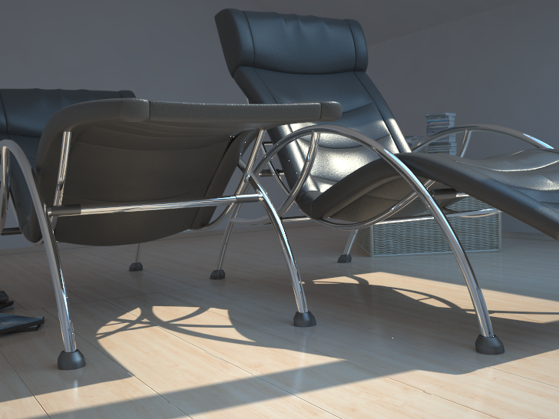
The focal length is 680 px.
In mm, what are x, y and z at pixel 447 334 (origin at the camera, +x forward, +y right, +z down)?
(2032, 504, 375)

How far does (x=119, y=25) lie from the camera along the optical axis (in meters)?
5.20

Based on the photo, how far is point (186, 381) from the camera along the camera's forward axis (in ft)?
5.50

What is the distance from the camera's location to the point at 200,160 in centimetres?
237

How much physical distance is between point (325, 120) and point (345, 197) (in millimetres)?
615

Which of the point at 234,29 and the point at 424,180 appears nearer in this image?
the point at 424,180

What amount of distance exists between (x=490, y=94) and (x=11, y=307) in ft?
11.0

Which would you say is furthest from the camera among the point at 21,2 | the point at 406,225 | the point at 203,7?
the point at 203,7

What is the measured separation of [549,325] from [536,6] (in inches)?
111

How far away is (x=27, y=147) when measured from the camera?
298 cm

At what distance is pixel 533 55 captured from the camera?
430 cm

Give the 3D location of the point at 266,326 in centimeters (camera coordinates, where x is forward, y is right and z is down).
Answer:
(224, -4, 39)

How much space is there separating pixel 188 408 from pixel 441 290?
1533 millimetres

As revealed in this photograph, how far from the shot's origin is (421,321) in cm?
222

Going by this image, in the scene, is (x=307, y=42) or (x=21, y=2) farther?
(x=21, y=2)

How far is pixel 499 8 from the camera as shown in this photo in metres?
4.51

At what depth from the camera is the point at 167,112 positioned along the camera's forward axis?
1.61 m

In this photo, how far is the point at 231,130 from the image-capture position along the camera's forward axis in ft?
6.19

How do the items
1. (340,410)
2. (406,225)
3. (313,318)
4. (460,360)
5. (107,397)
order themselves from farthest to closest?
(406,225) → (313,318) → (460,360) → (107,397) → (340,410)

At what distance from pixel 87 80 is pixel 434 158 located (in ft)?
12.0

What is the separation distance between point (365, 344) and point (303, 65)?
166 centimetres

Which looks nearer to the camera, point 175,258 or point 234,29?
point 234,29

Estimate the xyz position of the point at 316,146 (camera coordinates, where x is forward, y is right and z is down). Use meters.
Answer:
(2.50, 0.14, -0.23)
